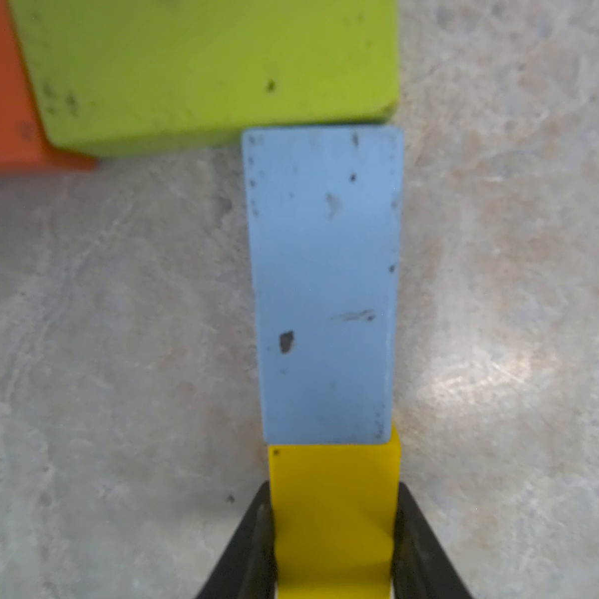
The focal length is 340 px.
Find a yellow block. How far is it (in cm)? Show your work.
Pixel: (332, 544)
Edges: (273, 513), (396, 513)
Span in the image = 396 - 273 = 123 px
Physical span: about 2.9 cm
Distance = focal length * physical span / span in the image = 340 * 2.9 / 123 = 8.0 cm
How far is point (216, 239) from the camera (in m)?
0.078
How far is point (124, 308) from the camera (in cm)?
8.2
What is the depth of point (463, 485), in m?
0.097
